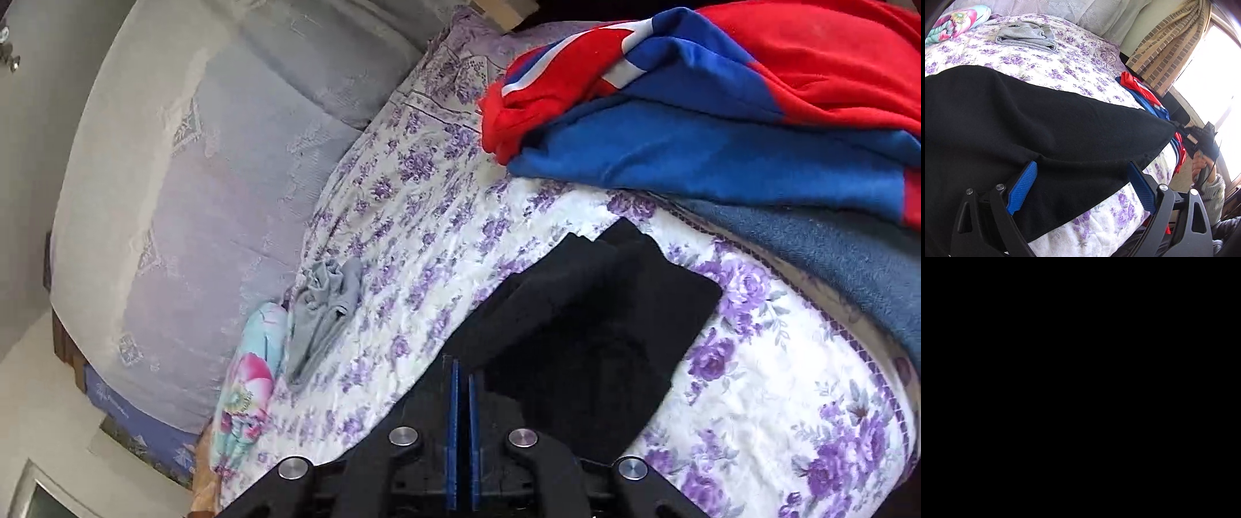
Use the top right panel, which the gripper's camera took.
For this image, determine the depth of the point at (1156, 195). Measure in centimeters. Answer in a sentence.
From the viewpoint of this photo, the point at (1156, 195) is 6.0 centimeters away.

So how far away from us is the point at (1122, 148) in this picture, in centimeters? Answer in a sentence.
The distance between the lens and the point at (1122, 148) is 15.0 centimeters.

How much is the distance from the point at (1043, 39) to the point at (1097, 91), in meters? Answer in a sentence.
The 3D distance between the point at (1043, 39) and the point at (1097, 91) comes to 0.298 meters.

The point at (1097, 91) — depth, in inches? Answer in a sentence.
In this image, the depth of the point at (1097, 91) is roughly 12.6 inches.

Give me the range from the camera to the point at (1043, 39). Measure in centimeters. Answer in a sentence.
The point at (1043, 39) is at a depth of 34.5 centimeters.

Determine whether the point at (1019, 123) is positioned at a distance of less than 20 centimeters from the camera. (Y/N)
Y

